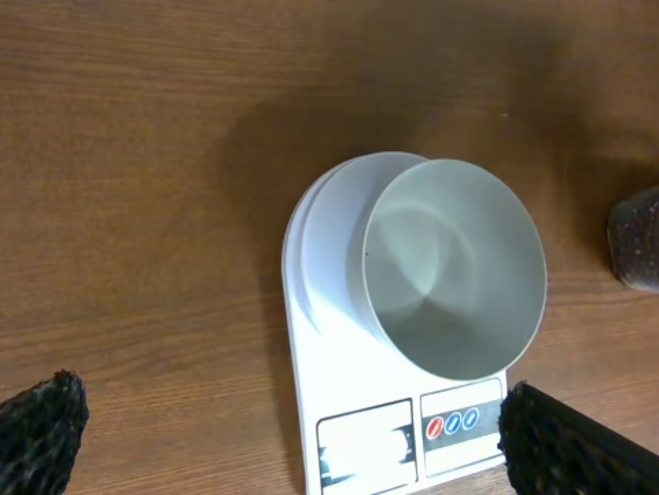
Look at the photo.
From the wrist camera, does the scale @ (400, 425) show up left or right of the gripper?
A) right B) left
=> A)
Forward gap along the tool axis between gripper tips and the scale?
A) 0.29 m B) 0.60 m C) 0.14 m
=> C)
